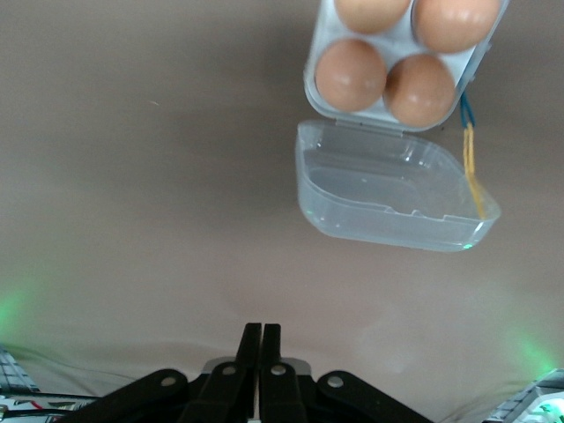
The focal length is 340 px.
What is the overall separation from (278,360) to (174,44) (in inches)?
8.58

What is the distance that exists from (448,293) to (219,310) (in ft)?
0.919

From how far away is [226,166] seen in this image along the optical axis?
30.0 cm

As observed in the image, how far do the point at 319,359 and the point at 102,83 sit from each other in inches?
17.34

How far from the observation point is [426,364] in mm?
511

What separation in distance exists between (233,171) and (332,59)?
0.449ft

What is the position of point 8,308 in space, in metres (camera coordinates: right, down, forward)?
(-0.346, 0.117, 0.424)

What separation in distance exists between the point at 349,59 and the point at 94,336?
0.476 metres

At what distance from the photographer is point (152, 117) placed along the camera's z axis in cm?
27.0

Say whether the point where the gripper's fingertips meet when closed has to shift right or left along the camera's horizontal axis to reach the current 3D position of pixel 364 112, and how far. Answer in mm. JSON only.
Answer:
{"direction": "right", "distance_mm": 63}

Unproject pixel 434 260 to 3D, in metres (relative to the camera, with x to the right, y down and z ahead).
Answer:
(0.163, 0.049, 0.372)

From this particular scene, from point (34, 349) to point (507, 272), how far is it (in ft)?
2.075

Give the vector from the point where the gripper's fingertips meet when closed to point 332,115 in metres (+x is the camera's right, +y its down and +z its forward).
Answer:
(0.043, -0.131, 0.070)

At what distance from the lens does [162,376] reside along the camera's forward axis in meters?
0.110

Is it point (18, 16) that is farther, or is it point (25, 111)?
point (25, 111)

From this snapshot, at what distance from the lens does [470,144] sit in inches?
10.89

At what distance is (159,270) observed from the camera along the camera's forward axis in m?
0.382

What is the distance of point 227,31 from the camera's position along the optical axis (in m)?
0.232

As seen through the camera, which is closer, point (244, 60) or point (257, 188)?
point (244, 60)

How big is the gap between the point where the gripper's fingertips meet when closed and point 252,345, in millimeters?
26

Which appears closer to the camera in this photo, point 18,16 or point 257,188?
point 18,16

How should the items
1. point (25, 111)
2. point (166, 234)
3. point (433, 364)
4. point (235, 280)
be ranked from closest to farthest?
point (25, 111) → point (166, 234) → point (235, 280) → point (433, 364)

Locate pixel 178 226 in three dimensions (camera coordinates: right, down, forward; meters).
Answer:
(-0.107, 0.011, 0.342)

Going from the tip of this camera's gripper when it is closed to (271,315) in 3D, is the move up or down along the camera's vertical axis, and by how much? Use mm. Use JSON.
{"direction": "down", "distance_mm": 66}

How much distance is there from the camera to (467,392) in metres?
0.568

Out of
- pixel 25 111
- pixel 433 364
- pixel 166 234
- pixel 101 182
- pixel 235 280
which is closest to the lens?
pixel 25 111

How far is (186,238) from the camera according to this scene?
353mm
